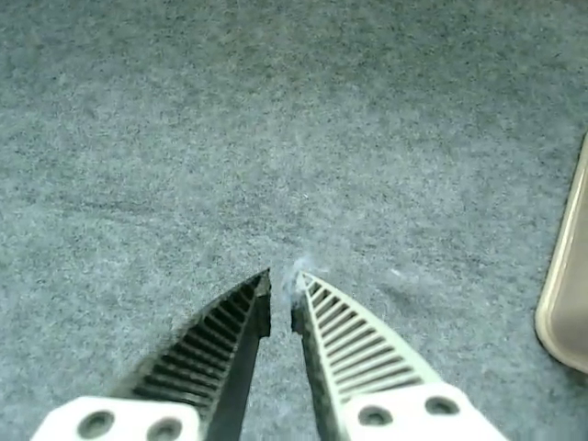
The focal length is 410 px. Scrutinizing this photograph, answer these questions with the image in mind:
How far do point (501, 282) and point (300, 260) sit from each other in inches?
3.87

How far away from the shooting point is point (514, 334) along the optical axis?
194 millimetres

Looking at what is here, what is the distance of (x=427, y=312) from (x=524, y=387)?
0.05m

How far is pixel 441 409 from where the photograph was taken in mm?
77

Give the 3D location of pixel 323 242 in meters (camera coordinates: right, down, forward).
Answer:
(0.015, 0.011, 0.211)

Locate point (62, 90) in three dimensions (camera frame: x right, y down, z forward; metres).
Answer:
(-0.137, -0.077, 0.247)

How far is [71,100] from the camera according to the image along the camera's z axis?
24.5cm

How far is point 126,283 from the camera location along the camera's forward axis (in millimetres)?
204

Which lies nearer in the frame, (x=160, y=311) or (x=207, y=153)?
(x=160, y=311)

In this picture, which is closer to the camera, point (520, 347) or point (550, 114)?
point (520, 347)

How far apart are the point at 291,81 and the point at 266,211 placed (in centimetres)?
8.6

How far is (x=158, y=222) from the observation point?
0.706 feet

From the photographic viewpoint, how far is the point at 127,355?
191 millimetres

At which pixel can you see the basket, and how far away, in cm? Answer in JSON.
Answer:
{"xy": [565, 294], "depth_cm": 18.8}

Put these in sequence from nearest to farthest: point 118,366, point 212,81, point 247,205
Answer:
point 118,366, point 247,205, point 212,81

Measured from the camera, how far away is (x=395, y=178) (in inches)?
8.84

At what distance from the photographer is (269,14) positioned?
27.0 centimetres
